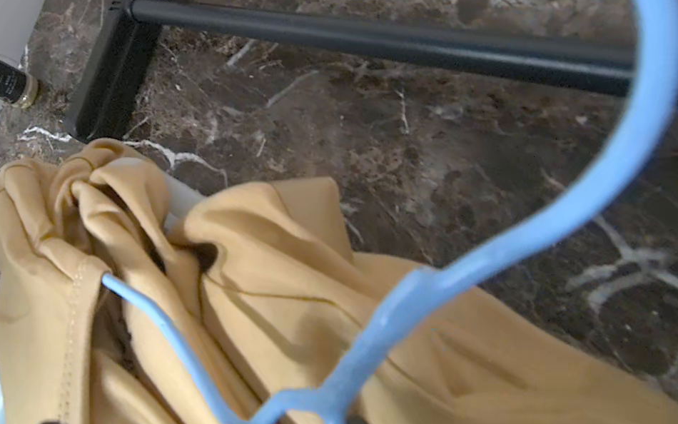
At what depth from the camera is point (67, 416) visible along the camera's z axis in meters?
0.139

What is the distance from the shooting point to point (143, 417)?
0.463 ft

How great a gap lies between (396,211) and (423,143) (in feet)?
0.121

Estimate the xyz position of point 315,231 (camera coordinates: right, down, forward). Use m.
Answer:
(-0.008, 0.005, 0.137)

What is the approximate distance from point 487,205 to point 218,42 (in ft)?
0.721

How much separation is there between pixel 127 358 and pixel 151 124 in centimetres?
26.0

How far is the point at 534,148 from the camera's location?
0.850ft

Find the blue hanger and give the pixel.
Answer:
(664, 42)

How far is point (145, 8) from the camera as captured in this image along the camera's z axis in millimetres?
349

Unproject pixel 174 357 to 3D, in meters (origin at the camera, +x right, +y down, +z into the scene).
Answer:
(-0.050, 0.042, 0.142)

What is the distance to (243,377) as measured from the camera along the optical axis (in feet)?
0.454

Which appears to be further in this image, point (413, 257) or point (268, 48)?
point (268, 48)

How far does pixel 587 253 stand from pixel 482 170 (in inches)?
2.09

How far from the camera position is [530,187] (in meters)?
0.257

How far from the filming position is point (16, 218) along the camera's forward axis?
19.3 centimetres

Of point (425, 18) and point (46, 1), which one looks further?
point (46, 1)

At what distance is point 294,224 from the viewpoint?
0.135m

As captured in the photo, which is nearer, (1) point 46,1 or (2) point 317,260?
(2) point 317,260
